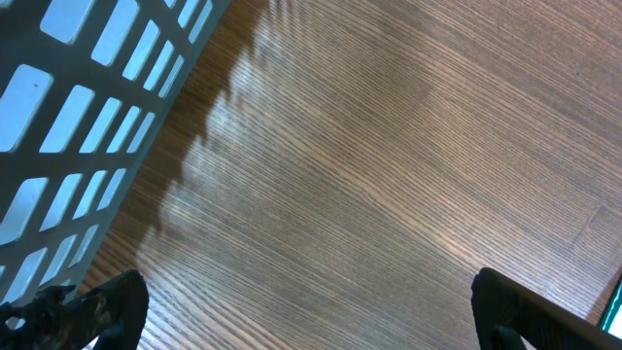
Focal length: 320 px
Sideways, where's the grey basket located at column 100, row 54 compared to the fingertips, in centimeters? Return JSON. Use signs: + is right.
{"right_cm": -8.8}
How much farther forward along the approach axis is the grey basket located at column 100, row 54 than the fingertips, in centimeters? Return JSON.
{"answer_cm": 6.9}
